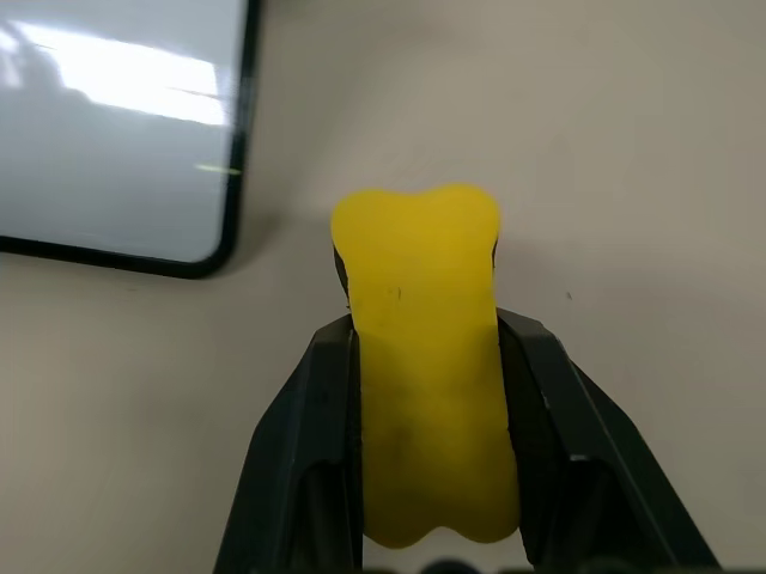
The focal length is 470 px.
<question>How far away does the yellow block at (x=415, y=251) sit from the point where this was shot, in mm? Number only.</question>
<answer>92</answer>
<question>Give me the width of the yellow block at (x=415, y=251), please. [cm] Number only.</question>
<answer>2.5</answer>
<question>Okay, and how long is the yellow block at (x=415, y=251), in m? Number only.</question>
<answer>0.060</answer>
